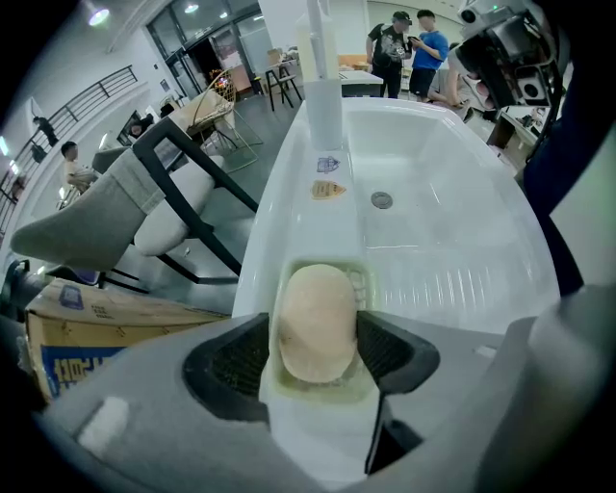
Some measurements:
<question>Check whether the distance from the camera to the soap dish at (359, 285) is below 0.3 metres.</question>
<answer>Yep</answer>
<question>Distance of the spot at pixel (259, 129) from the lens? Roughly is fine. Reply in plain English.</question>
<answer>The distance between the lens and the spot at pixel (259, 129) is 1.47 metres.</answer>
<question>How far does the spot at pixel (349, 224) lie from the point of view of this shot? Roughly is fine. Reply in plain English.</question>
<answer>The spot at pixel (349, 224) has a depth from the camera of 0.16 metres.</answer>
<question>How far from the camera would you say the sink at (432, 221) is? Roughly is fine. Reply in plain English.</question>
<answer>The picture puts the sink at (432, 221) at a depth of 0.29 metres.</answer>
<question>depth from camera for the spot at pixel (237, 178)
Roughly is fine. Reply in plain English.</question>
<answer>The range from the camera to the spot at pixel (237, 178) is 1.09 metres.</answer>
<question>Can you tell me which is farther away, the spot at pixel (268, 246) or the spot at pixel (393, 158)? Reply in plain English.</question>
<answer>Checking the spot at pixel (268, 246) against the spot at pixel (393, 158), the farther from the camera turns out to be the spot at pixel (393, 158).</answer>
